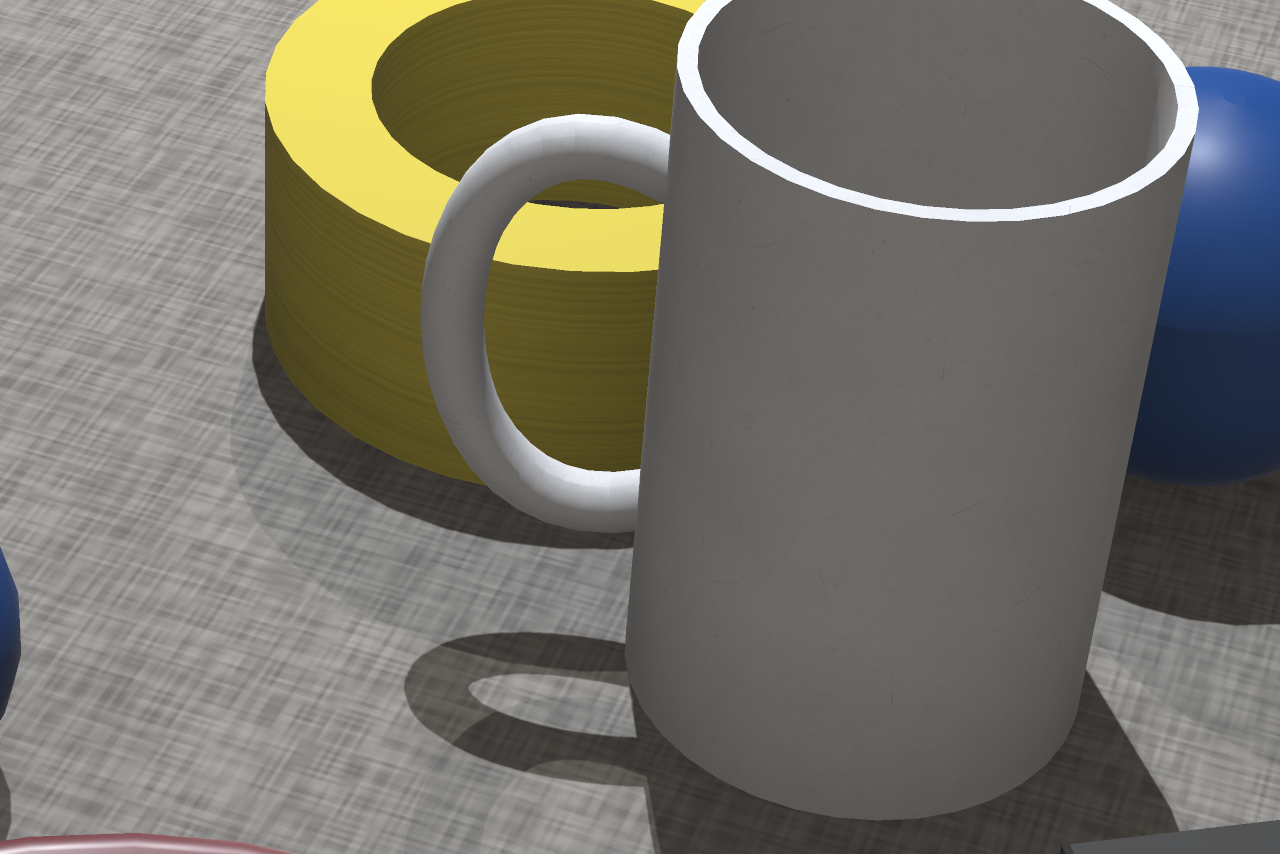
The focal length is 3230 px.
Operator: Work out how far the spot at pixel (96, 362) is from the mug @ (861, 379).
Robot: 7.3 in
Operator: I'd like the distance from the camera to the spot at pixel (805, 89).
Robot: 20.0 in
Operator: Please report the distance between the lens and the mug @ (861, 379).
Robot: 18.1 in
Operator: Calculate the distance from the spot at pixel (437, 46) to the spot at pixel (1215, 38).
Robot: 7.8 in
